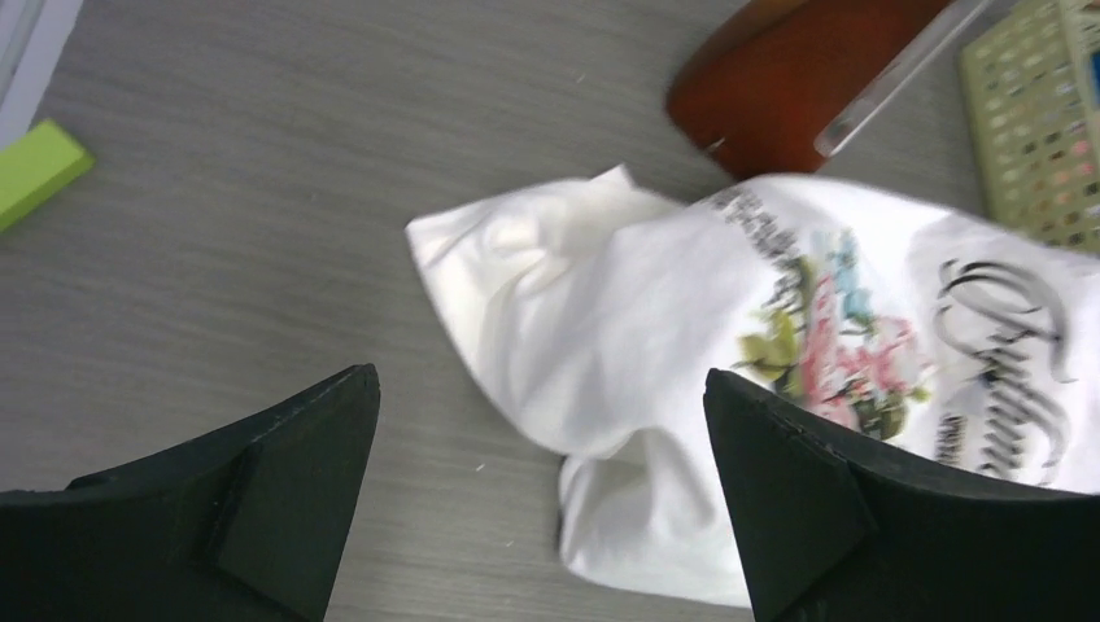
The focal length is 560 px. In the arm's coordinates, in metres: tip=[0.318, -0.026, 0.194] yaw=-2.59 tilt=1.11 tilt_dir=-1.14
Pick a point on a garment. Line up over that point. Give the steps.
Garment: at (815, 284)
Where the gripper would land: (468, 411)
Error right in the image ≈ 0.162 m
Error up in the image ≈ 0.060 m
Image right, in the arm's axes = (cos(yaw), sin(yaw)) = (cos(-2.59), sin(-2.59)) = (-0.852, -0.524)
Image up, in the arm's axes = (-sin(yaw), cos(yaw)) = (0.524, -0.852)
Move = error right * image right + error up * image up = 0.162 * (-0.852, -0.524) + 0.060 * (0.524, -0.852) = (-0.107, -0.136) m
New position = tip + move = (0.318, -0.026) + (-0.107, -0.136) = (0.211, -0.162) m
Distance to move = sqrt((-0.107)^2 + (-0.136)^2) = 0.173 m
Already lined up (within 0.02 m)? 0.173 >= 0.02, so no
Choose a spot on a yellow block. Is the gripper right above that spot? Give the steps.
Yellow block: at (43, 161)
Where the gripper would land: (468, 411)
Error right in the image ≈ -0.218 m
Error up in the image ≈ 0.121 m
Image right, in the arm's axes = (cos(yaw), sin(yaw)) = (cos(-2.59), sin(-2.59)) = (-0.852, -0.524)
Image up, in the arm's axes = (-sin(yaw), cos(yaw)) = (0.524, -0.852)
Move = error right * image right + error up * image up = -0.218 * (-0.852, -0.524) + 0.121 * (0.524, -0.852) = (0.249, 0.011) m
New position = tip + move = (0.318, -0.026) + (0.249, 0.011) = (0.567, -0.015) m
Distance to move = sqrt(0.249^2 + 0.011^2) = 0.249 m
Lined up (within 0.02 m)? 0.249 >= 0.02, so no
